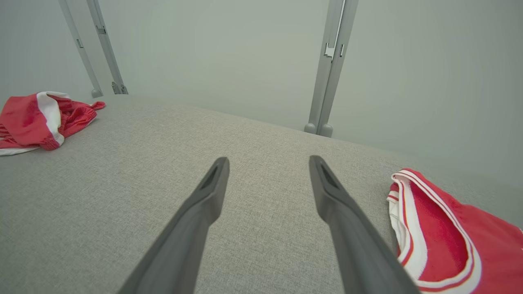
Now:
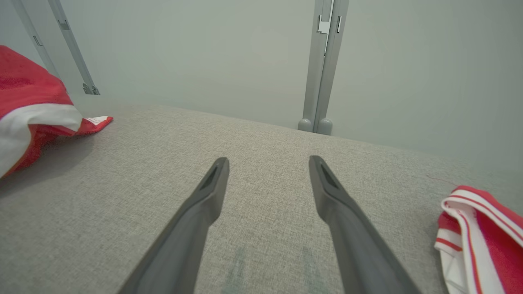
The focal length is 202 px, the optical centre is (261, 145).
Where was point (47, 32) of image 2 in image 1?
[87, 36]
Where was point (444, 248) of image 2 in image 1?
[391, 199]
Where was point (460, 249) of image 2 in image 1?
[398, 199]
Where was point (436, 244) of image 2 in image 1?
[387, 198]
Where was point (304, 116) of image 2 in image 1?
[309, 121]
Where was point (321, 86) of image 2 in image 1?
[325, 97]
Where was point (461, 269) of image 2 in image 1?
[398, 208]
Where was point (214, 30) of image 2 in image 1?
[239, 46]
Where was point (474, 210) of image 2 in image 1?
[409, 180]
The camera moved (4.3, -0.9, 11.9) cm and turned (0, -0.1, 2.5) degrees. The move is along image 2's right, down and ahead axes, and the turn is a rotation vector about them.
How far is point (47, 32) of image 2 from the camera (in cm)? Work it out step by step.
In image 1: (87, 36)
Lens distortion: too large to triangulate
Depth ≈ 70.8 cm
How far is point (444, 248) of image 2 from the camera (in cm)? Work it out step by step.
In image 1: (391, 199)
Lens distortion: too large to triangulate
Depth ≈ 13.2 cm
